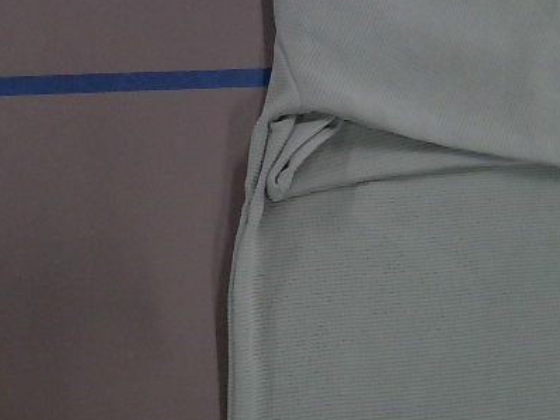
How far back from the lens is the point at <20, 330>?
11.9 inches

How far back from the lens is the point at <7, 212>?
12.3 inches

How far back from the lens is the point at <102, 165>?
12.6 inches

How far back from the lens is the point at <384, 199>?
13.0 inches

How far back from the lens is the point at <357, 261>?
12.7 inches

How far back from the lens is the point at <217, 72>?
13.3 inches

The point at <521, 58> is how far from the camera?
13.8 inches

